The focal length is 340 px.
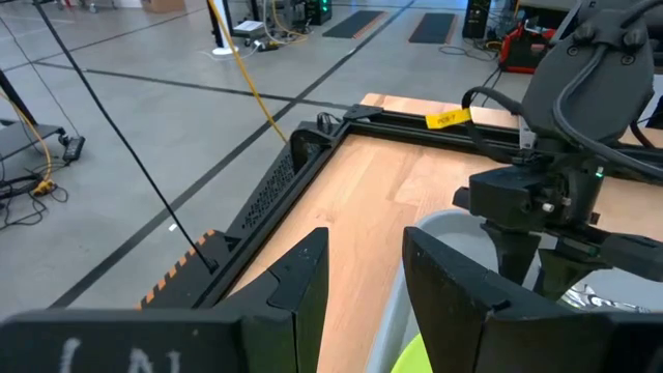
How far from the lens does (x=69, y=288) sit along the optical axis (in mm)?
1437

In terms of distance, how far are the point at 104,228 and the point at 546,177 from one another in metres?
2.005

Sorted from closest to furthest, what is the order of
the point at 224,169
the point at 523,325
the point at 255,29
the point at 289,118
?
1. the point at 523,325
2. the point at 224,169
3. the point at 289,118
4. the point at 255,29

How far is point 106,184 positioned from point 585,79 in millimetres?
2378

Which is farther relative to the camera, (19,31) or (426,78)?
(19,31)

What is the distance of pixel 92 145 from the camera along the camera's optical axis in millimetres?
2387

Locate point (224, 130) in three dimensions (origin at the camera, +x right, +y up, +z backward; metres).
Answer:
(-0.811, 0.442, -2.472)

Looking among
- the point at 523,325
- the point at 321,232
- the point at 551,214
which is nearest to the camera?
the point at 523,325

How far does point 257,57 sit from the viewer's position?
3706 millimetres

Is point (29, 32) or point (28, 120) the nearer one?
point (28, 120)

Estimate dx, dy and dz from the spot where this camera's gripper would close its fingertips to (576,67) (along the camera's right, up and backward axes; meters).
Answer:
(0.139, 0.094, -0.094)

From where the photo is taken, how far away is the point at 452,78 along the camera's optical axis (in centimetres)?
302.6

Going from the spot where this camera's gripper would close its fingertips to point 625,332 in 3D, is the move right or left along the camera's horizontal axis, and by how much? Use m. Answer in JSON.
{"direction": "right", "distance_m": 0.020}

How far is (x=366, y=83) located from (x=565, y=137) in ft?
9.737

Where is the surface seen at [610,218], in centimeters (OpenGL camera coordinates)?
(35.2, -3.6, -42.2)

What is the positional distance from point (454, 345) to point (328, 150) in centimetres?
48.4

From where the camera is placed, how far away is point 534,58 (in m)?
2.995

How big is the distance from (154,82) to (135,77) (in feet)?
1.026

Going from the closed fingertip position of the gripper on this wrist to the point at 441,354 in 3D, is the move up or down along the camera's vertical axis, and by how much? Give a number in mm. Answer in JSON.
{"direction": "down", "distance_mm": 19}

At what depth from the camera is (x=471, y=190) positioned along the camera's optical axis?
0.886 ft

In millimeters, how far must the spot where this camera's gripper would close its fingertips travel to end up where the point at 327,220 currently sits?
334

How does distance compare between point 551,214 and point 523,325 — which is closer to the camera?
point 523,325

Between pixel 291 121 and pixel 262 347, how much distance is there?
2.560 metres

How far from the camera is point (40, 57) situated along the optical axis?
144.32 inches

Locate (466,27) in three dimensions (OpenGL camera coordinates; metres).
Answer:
(1.490, 1.827, -3.741)

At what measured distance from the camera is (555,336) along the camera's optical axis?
0.043 meters

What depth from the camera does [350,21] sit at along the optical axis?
469.0 centimetres
